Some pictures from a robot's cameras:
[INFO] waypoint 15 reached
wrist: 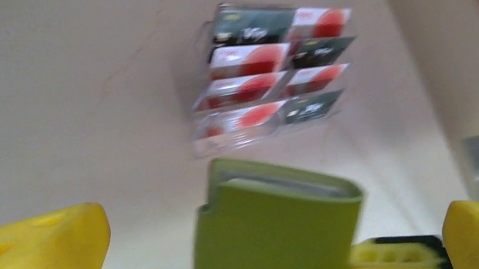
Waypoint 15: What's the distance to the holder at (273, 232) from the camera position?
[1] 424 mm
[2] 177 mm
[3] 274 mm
[2]
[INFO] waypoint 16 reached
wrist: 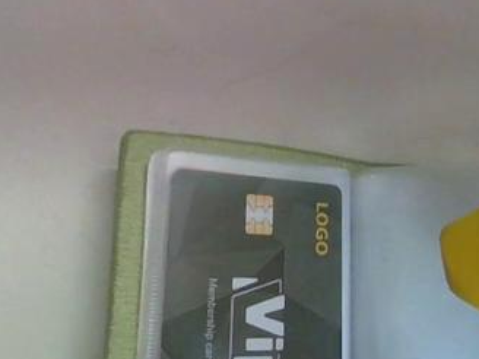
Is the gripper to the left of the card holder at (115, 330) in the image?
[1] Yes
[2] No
[2]
